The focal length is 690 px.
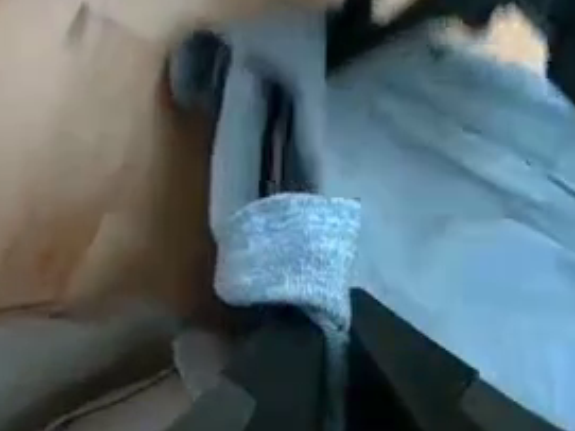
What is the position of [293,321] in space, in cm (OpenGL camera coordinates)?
(0.1, -1.4, -9.1)

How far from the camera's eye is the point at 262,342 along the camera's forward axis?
84 millimetres

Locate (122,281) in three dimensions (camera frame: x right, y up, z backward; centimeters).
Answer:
(-5.8, -2.3, -23.8)

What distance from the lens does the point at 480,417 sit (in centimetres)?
6.6

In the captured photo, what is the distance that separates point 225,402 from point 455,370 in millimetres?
26

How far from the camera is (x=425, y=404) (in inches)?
2.70

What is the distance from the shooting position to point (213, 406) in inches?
2.66

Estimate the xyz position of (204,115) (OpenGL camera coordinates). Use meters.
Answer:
(-0.031, 0.037, -0.252)

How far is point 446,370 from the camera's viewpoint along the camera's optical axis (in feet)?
0.251

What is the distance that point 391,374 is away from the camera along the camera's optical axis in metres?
0.075

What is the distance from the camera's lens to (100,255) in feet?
0.770

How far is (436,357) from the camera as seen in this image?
3.14 inches

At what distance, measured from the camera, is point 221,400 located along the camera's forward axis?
69 mm
